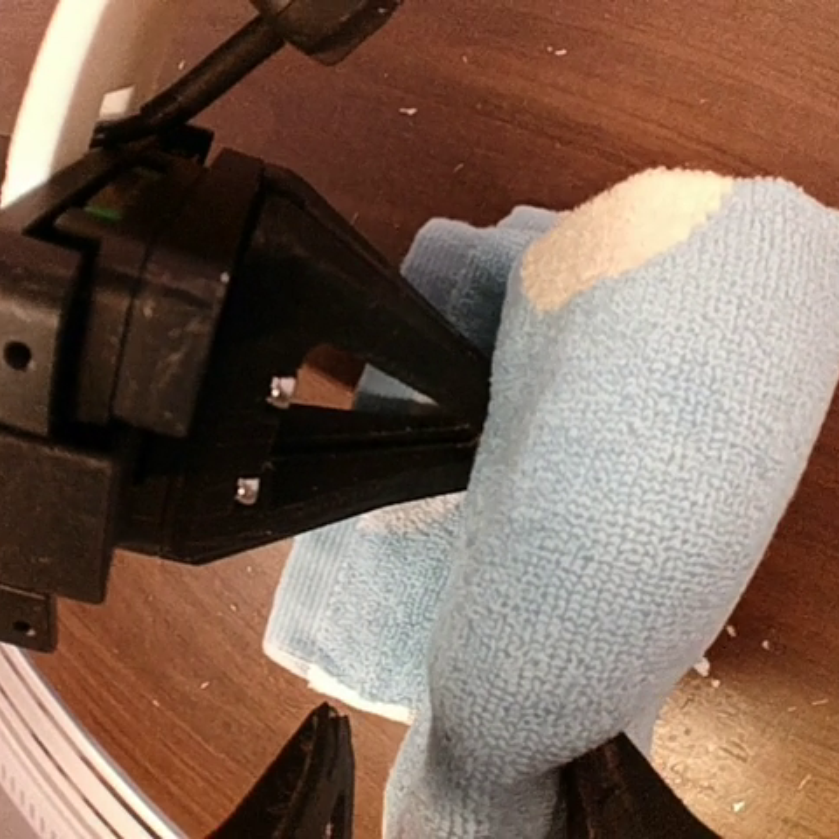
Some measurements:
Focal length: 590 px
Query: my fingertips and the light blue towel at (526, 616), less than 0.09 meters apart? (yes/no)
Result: Yes
